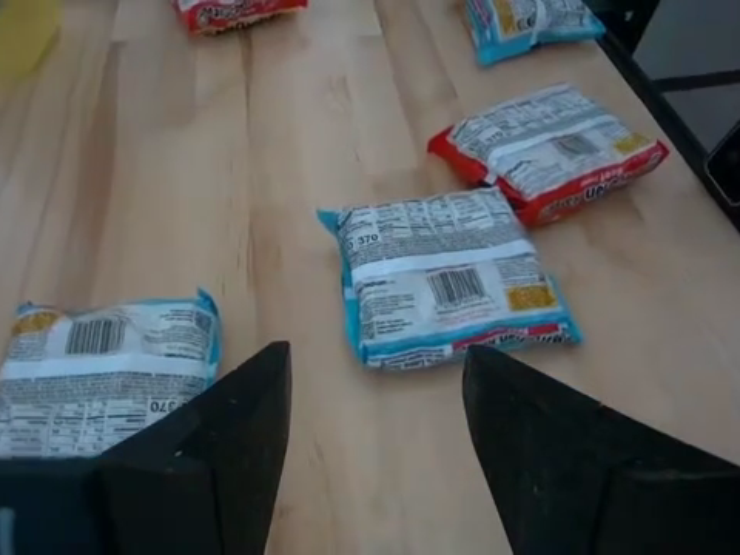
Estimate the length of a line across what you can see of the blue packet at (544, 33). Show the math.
Real size ≈ 12.7 cm
Edges: (470, 33), (603, 33)
Apparent size = 603 - 470 = 133 px
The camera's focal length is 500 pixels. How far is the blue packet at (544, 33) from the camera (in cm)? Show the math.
Depth = focal length × real size / apparent size = 500 × 12.7 / 133 = 47.7 cm
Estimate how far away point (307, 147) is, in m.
0.42
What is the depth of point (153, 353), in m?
0.28
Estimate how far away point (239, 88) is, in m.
0.47
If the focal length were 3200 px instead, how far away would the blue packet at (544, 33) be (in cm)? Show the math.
Depth = focal length × real size / apparent size = 3200 × 12.7 / 133 = 305.6 cm
